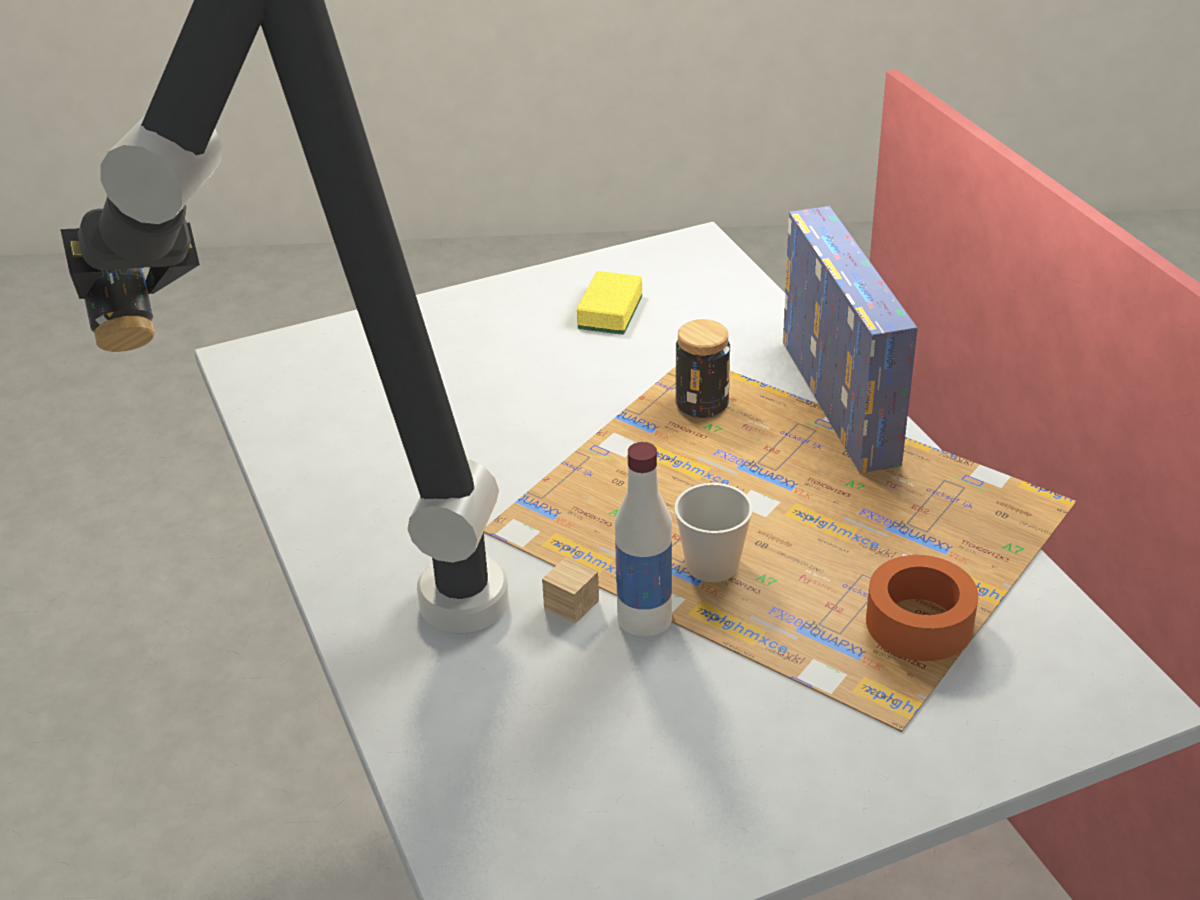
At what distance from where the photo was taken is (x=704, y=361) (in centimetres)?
196.5

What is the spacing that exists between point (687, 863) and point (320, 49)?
0.806 metres

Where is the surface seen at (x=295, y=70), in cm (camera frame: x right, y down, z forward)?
(-26.3, -32.8, 137.3)

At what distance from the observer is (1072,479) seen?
2.241 m

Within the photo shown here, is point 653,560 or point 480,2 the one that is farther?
point 480,2

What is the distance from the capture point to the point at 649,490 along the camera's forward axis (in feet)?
5.292

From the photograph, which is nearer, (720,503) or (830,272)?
(720,503)

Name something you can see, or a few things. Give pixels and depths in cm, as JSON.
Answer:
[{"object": "box", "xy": [848, 338], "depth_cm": 188.6}, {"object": "cup", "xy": [713, 514], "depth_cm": 180.4}]

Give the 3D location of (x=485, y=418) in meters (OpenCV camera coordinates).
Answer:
(-0.147, -0.040, 2.043)

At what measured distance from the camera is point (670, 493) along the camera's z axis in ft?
6.260

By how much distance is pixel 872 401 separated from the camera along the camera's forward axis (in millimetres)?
1863

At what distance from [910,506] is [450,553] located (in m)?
0.565

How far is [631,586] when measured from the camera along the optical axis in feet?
5.500

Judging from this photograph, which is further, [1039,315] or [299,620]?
[299,620]

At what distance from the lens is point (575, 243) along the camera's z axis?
4237mm

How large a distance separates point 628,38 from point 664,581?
2547 millimetres

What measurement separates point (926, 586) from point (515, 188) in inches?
104.66

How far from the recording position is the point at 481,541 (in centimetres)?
170.0
